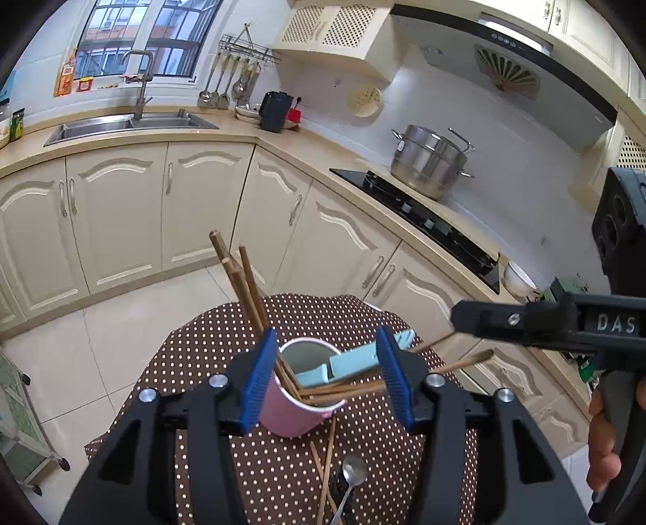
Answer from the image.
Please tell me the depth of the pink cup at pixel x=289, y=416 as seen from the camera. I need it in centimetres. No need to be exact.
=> Looks like 20 centimetres.
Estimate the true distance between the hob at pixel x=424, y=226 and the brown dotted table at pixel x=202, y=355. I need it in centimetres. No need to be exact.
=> Straight line: 74 centimetres.
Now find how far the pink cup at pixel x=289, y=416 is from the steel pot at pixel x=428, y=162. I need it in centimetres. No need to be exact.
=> I get 90 centimetres.
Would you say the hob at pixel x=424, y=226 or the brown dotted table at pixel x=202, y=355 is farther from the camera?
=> That would be the hob.
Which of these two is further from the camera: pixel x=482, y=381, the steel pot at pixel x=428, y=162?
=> The steel pot at pixel x=428, y=162 is further.
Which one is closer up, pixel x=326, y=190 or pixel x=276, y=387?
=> Closer: pixel x=276, y=387
